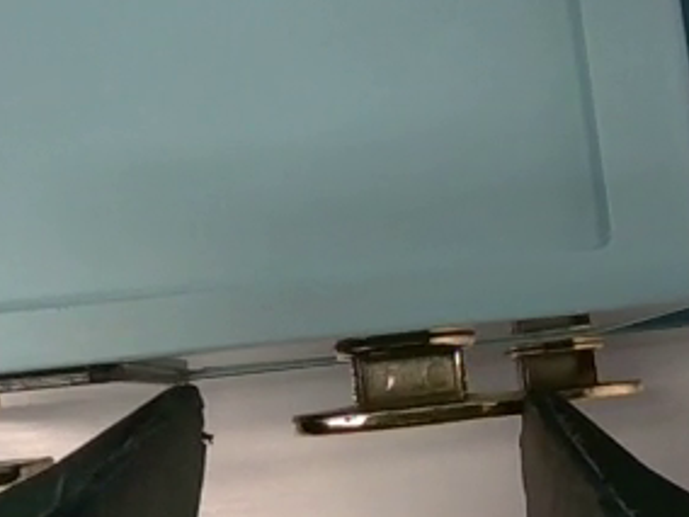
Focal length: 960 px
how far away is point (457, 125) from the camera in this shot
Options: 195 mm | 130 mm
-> 130 mm
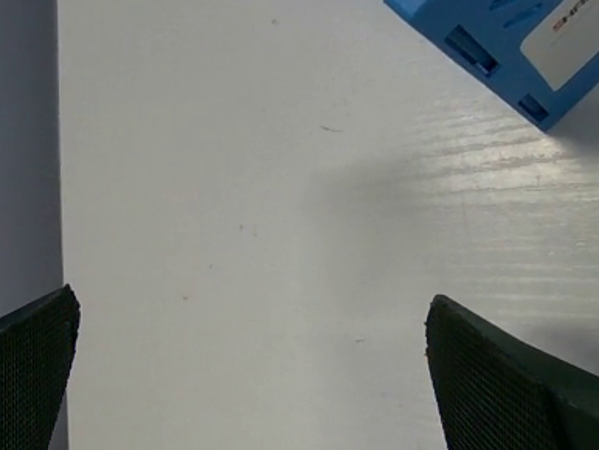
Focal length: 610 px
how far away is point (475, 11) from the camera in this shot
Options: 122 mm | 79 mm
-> 122 mm
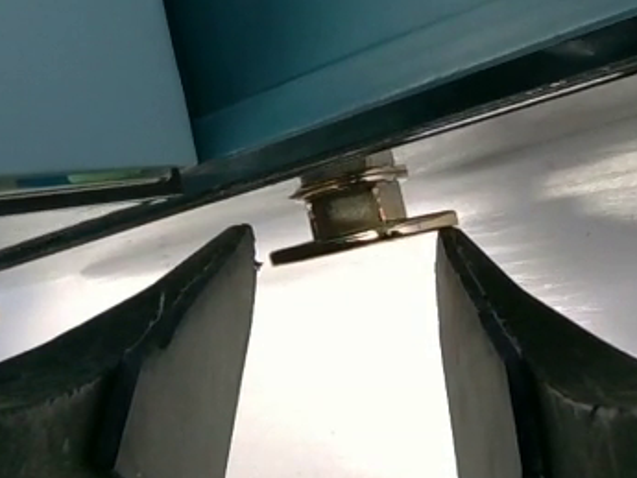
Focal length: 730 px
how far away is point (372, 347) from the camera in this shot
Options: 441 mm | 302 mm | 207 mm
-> 207 mm
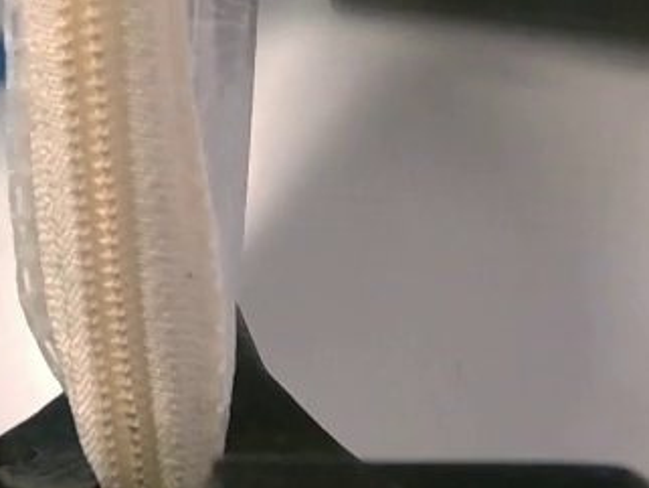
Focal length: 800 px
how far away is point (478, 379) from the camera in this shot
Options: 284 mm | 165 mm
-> 284 mm
